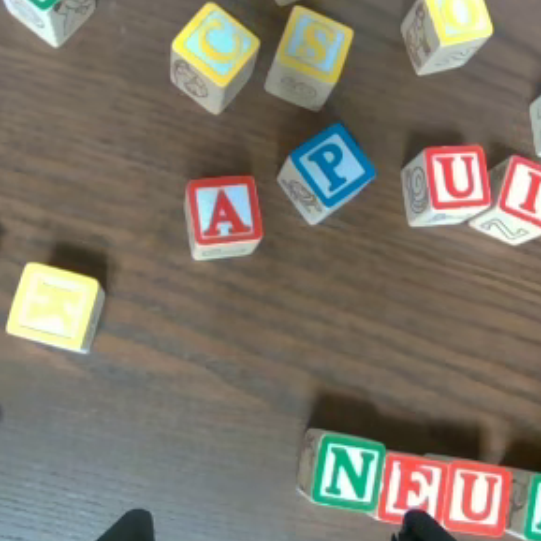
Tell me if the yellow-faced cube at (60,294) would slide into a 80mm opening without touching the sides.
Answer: yes
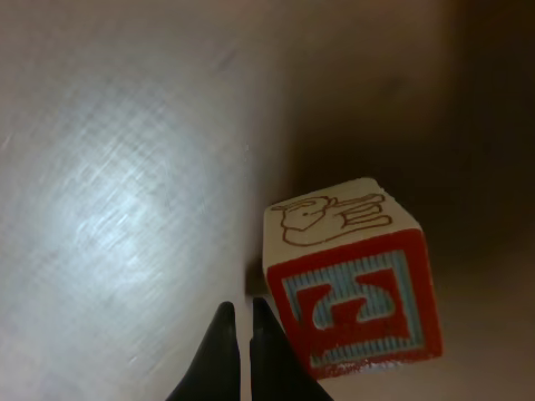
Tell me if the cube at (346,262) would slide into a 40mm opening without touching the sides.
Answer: yes
